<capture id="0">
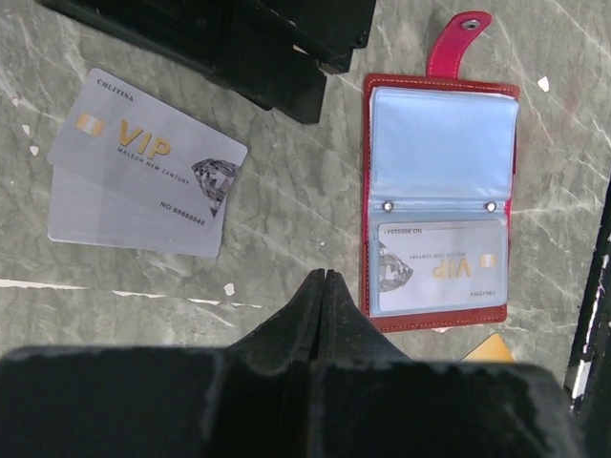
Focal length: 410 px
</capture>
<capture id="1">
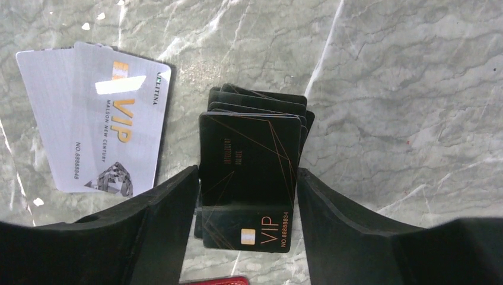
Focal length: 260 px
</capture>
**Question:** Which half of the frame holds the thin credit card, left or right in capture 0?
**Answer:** right

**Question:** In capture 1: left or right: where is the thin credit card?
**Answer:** left

